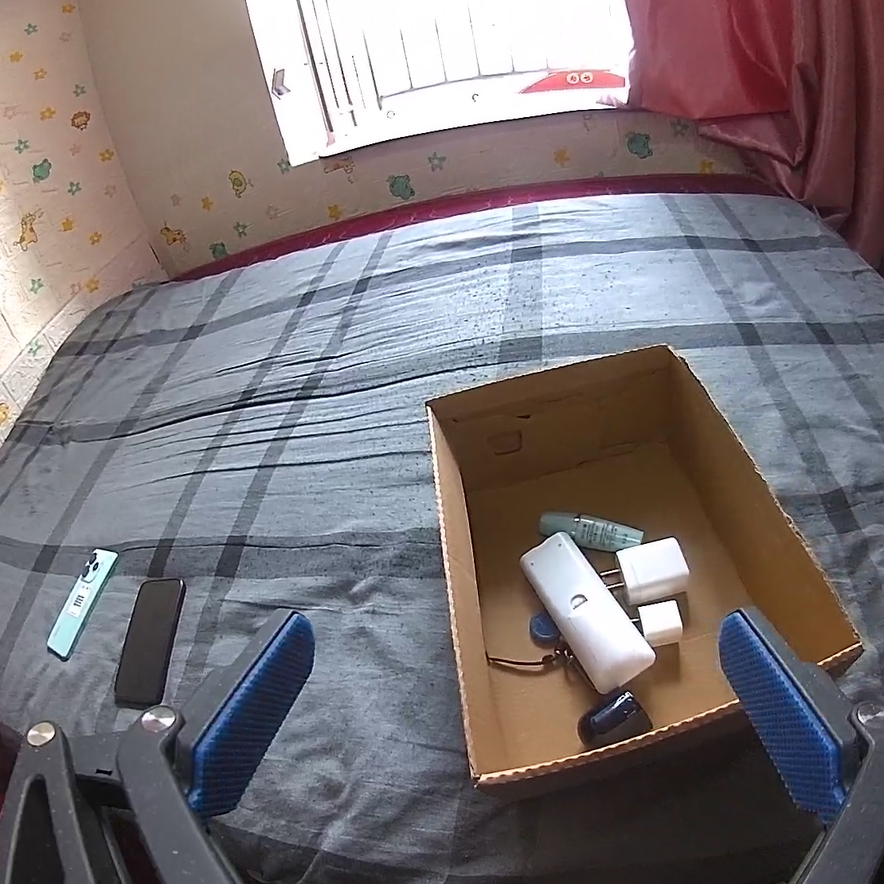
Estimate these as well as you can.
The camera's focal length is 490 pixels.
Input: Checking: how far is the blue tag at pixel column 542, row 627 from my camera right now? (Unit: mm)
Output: 367 mm
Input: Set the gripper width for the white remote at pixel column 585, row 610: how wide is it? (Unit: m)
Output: 0.046 m
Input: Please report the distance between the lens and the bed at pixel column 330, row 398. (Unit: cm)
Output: 63.3 cm
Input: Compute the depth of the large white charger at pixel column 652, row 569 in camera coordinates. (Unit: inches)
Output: 14.1 in
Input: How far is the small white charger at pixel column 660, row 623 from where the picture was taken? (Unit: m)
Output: 0.329 m
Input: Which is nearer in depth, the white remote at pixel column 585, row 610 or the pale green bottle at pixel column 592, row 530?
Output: the white remote
